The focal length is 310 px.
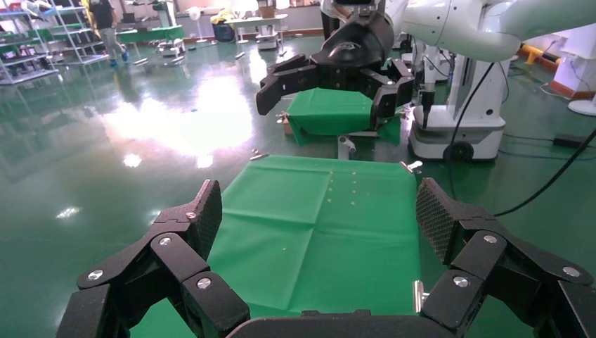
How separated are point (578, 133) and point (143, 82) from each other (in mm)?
5308

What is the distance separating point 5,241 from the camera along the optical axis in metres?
1.918

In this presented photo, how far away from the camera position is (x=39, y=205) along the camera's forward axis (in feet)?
7.279

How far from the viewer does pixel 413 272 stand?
2.313 feet

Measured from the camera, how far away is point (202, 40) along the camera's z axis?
21.741 feet

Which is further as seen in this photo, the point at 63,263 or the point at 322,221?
the point at 63,263

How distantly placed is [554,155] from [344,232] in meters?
2.342

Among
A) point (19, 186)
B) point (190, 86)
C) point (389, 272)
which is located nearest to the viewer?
point (389, 272)

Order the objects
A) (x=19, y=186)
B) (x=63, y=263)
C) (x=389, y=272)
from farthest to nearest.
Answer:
(x=19, y=186), (x=63, y=263), (x=389, y=272)

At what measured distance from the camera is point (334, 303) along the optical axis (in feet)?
2.110

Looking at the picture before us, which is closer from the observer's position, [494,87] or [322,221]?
[322,221]

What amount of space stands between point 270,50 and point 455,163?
4978 mm

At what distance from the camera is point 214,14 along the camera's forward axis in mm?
6178

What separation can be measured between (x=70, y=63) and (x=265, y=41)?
3.774 metres

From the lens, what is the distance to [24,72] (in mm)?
5391

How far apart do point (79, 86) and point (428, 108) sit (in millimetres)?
5068

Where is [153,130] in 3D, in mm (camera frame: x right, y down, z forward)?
(-1542, -448, 3237)

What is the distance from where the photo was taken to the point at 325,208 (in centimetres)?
90.0

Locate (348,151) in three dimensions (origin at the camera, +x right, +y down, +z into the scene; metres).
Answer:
(0.275, -0.121, 1.702)

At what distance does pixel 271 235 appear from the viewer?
0.813 m

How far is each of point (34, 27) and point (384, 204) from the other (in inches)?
270.95

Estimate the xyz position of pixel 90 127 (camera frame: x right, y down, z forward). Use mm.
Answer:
(-2321, -509, 3378)

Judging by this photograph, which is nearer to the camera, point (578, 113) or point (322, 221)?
point (322, 221)
